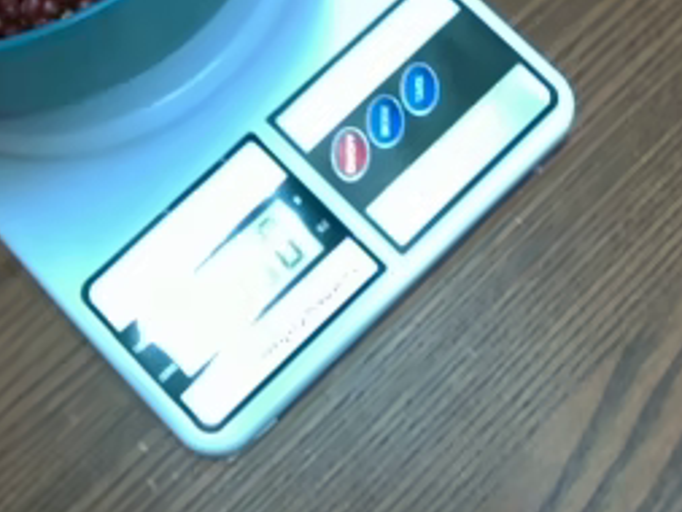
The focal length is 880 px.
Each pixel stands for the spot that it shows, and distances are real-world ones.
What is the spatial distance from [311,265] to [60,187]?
3.00 inches

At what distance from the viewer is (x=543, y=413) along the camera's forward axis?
24.9 centimetres

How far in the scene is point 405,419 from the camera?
0.820 feet

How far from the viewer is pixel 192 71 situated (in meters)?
0.238

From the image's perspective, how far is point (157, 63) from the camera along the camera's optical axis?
0.226 metres

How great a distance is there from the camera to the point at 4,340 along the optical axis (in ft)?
0.849

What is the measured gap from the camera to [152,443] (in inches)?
9.81

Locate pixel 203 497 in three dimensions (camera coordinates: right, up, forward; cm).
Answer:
(-3.9, -6.8, 24.5)

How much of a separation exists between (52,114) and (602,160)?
162mm

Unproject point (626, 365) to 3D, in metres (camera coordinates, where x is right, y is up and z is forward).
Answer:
(0.080, -0.031, 0.253)

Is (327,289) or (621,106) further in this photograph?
(621,106)

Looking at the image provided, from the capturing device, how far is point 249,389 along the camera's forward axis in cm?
23.7

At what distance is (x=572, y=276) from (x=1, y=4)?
0.178 m

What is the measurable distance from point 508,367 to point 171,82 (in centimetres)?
12.4

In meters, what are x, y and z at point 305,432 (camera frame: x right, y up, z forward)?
(-0.010, -0.050, 0.249)

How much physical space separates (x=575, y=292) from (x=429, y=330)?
4.4 cm

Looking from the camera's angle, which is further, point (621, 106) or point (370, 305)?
point (621, 106)

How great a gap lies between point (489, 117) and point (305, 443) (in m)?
0.108

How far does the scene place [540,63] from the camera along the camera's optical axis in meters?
0.262

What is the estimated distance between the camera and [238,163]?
0.251 metres
